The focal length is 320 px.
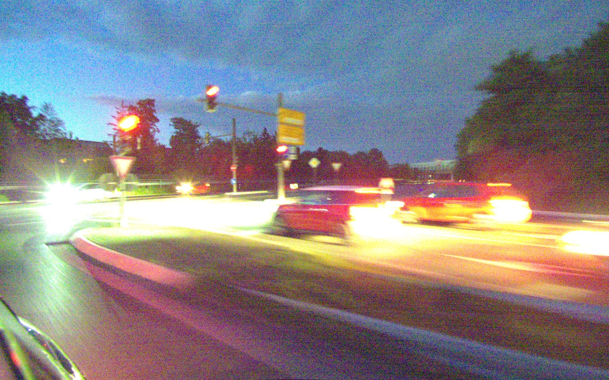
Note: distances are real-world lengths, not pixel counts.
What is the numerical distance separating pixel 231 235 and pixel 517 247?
7.44 meters

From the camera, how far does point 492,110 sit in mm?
22738

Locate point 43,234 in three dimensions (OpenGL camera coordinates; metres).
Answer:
(-8.12, -1.40, -10.04)

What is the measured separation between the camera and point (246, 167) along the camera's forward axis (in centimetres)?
6246

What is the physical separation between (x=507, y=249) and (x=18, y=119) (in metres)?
67.9

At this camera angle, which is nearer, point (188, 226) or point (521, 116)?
point (188, 226)

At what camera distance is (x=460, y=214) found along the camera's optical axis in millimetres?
9731

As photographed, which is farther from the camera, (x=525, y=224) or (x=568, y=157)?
(x=568, y=157)

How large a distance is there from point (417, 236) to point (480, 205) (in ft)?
7.45

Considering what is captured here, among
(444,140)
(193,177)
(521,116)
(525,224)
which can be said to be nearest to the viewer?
(525,224)

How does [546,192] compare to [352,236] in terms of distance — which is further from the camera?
[546,192]

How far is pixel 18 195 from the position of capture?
31.5 meters

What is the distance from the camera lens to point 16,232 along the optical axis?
10.2m

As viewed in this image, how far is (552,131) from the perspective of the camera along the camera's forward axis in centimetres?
1962

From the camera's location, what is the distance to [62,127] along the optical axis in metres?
52.7

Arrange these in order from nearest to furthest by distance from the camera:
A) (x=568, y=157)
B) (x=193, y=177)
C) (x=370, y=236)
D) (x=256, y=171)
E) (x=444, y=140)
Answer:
1. (x=370, y=236)
2. (x=568, y=157)
3. (x=444, y=140)
4. (x=193, y=177)
5. (x=256, y=171)

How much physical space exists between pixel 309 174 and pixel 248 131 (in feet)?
71.9

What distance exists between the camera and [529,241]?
306 inches

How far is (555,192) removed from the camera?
1908 centimetres

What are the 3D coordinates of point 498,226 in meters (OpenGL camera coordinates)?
(5.71, -1.05, -9.08)

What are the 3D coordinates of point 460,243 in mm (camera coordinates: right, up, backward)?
(3889, -1293, -7672)

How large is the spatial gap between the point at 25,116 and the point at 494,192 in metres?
68.2

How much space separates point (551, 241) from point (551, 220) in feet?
18.9
